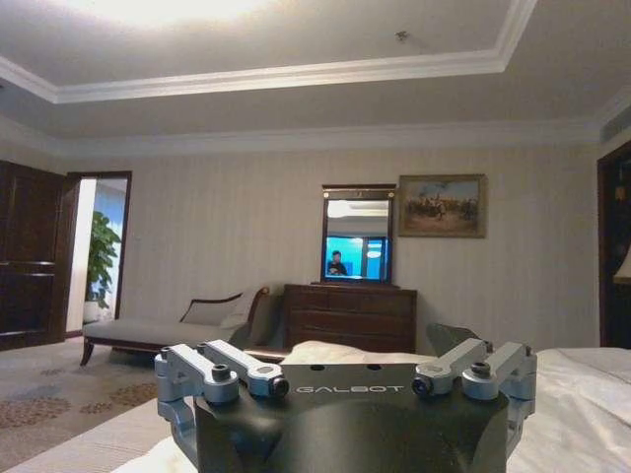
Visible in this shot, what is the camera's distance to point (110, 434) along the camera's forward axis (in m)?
1.21

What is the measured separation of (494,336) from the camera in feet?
11.25

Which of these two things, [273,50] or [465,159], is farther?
[465,159]

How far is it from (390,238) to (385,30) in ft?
6.00

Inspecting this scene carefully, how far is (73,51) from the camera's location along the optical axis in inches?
115.46

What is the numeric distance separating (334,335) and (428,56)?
230.1 cm

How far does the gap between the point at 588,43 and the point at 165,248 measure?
4.07m

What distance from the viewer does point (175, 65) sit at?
10.112ft

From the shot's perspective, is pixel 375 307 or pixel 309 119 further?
pixel 309 119

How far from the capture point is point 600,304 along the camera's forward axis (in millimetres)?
3216

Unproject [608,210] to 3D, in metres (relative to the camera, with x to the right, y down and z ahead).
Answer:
(2.439, -0.264, 3.209)

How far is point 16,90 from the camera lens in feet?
10.96

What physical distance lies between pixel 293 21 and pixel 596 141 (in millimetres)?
2825

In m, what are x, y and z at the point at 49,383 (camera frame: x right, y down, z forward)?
(-2.076, 1.107, 3.006)

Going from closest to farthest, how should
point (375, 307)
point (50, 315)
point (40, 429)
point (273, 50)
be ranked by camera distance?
1. point (40, 429)
2. point (273, 50)
3. point (375, 307)
4. point (50, 315)

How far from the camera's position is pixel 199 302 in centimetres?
407.1

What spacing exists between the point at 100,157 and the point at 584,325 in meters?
5.33

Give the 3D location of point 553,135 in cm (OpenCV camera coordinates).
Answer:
(216.0, -97.0, 350.6)

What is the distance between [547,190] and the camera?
3474 mm

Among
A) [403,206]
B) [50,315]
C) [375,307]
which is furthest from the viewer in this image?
[50,315]

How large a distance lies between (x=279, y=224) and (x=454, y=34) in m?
2.28

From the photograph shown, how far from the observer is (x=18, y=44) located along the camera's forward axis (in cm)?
288.7

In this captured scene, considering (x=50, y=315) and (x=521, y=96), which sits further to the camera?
(x=50, y=315)
